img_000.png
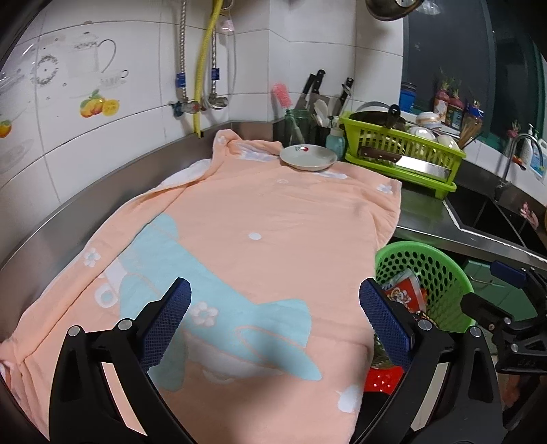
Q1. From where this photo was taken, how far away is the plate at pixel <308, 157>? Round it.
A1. ~68 cm

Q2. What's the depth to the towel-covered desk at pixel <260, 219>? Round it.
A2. ~42 cm

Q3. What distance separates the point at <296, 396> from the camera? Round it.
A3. ~16 cm

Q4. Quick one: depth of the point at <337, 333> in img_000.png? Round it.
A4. ~23 cm

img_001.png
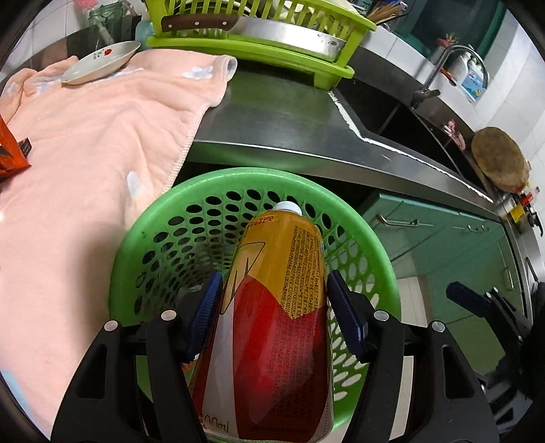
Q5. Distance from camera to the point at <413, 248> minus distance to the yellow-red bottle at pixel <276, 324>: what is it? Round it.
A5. ~46 cm

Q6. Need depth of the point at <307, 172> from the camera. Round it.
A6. ~24 cm

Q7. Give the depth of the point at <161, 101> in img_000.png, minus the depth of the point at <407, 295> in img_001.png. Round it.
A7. -64 cm

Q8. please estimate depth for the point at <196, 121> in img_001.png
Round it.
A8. ~18 cm

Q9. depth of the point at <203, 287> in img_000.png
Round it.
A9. ~28 cm

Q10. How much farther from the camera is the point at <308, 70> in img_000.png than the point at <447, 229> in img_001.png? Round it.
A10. 26 cm

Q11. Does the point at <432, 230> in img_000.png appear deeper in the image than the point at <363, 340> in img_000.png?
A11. yes

